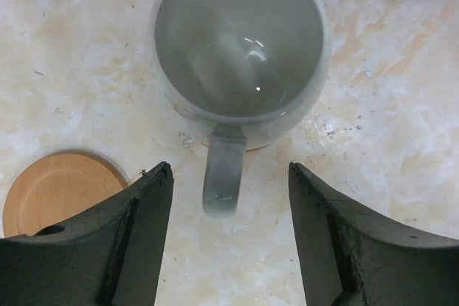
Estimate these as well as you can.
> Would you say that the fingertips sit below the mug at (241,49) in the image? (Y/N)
Y
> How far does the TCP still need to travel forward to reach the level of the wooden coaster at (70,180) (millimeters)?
34 millimetres
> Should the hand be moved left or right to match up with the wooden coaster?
left
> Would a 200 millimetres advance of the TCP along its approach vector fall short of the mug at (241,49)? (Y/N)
N
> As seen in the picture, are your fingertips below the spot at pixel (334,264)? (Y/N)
N
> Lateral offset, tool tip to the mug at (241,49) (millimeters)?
8 millimetres right
